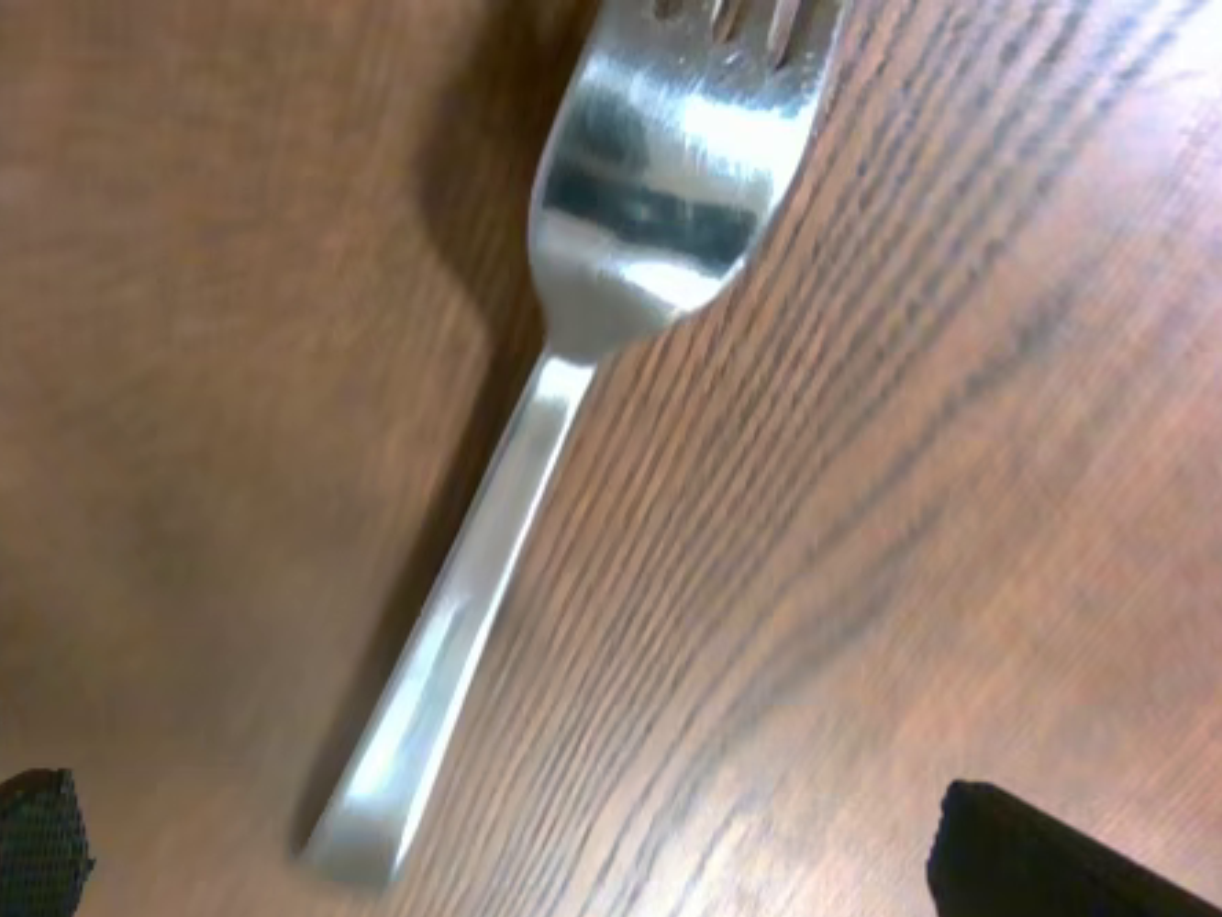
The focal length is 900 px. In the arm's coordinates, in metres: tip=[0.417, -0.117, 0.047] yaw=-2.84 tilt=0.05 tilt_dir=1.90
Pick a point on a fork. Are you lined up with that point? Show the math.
Fork: pixel (551, 386)
Spot straight below the gripper: (501, 571)
Gap right in the image ≈ 0.007 m
Gap up in the image ≈ 0.029 m
Image right, in the arm's axes = (cos(yaw), sin(yaw)) = (cos(-2.84), sin(-2.84)) = (-0.955, -0.297)
Image up, in the arm's axes = (-sin(yaw), cos(yaw)) = (0.297, -0.955)
Move = gap right × image right + gap up × image up = 0.007 × (-0.955, -0.297) + 0.029 × (0.297, -0.955) = (0.002, -0.030) m
Target = tip + move = (0.417, -0.117) + (0.002, -0.030) = (0.419, -0.147) m
Distance to move = √(0.002² + (-0.030)²) = 0.030 m
Lined up (within 0.02 m)? 0.030 ≥ 0.02, so no
